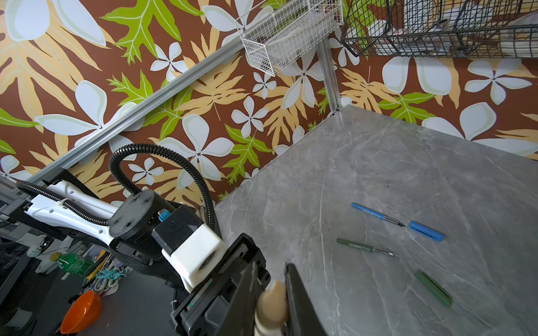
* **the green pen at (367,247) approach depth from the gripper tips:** 244 millimetres.
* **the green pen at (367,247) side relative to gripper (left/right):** Right.
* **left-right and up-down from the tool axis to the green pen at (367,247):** Right by 221 millimetres / down by 252 millimetres.
